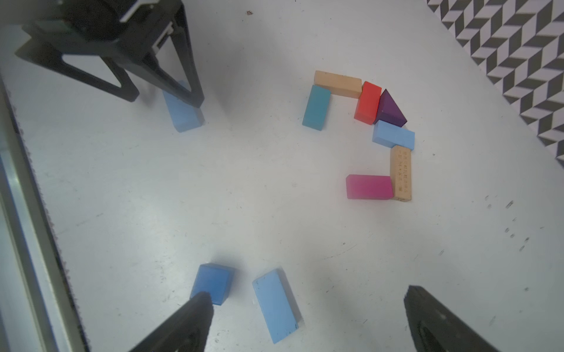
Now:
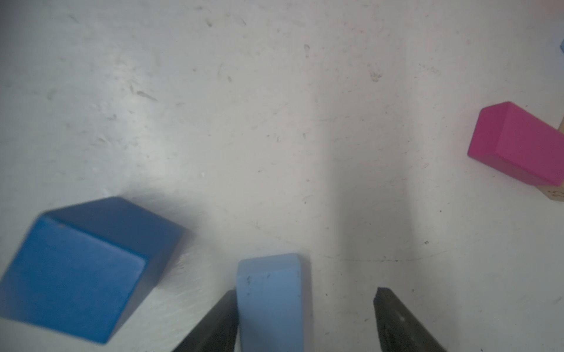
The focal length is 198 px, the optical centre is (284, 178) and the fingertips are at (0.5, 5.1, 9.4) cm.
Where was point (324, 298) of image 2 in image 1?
[301, 285]
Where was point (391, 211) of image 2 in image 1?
[320, 234]
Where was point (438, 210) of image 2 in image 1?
[343, 226]
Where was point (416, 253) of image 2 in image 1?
[341, 250]
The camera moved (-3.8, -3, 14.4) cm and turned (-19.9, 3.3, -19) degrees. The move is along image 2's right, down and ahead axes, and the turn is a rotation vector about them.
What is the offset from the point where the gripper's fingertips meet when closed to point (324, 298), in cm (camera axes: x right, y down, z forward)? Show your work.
Match in image 1: (301, 285)
Lens distortion: small
Without the rotation = (301, 285) rotated by (19.9, -3.3, 19) degrees = (267, 207)
Parallax in y = 207 - 298 = -91 px
Pixels from centre = 207 - 178 = 29 px
Depth = (focal length × move down - pixels from centre × move ahead) / parallax = (198 × (-3) - 29 × 14.4) / (-91) = (-594 - 417.6) / (-91) = -1011.6 / (-91) = 11.1 cm
Right of the camera ≈ 2.2 cm
Down from the camera ≈ 6.2 cm
From the fingertips = (right, down, depth) - fingertips = (2.2, 6.2, 11.1) - (0.5, 5.1, 9.4) = (1.7, 1.1, 1.7) cm
Would closing now pinch that exact spot? maybe
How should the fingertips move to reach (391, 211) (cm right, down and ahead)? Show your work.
Match in image 1: (320, 234)
Lens distortion: small
Without the rotation = (320, 234) rotated by (19.9, -3.3, 19) degrees = (299, 171)
Parallax in x = 299 - 391 = -92 px
Pixels from centre = 299 - 284 = 15 px
Depth = (focal length × move right - pixels from centre × move ahead) / parallax = (198 × (-3.8) - 15 × 14.4) / (-92) = (-752.4 - 216) / (-92) = -968.4 / (-92) = 10.5 cm
Right of the camera ≈ 5.7 cm
Down from the camera ≈ 1.6 cm
From the fingertips = (right, down, depth) - fingertips = (5.7, 1.6, 10.5) - (0.5, 5.1, 9.4) = (5.2, -3.5, 1.1) cm
Would closing now pinch that exact spot? no
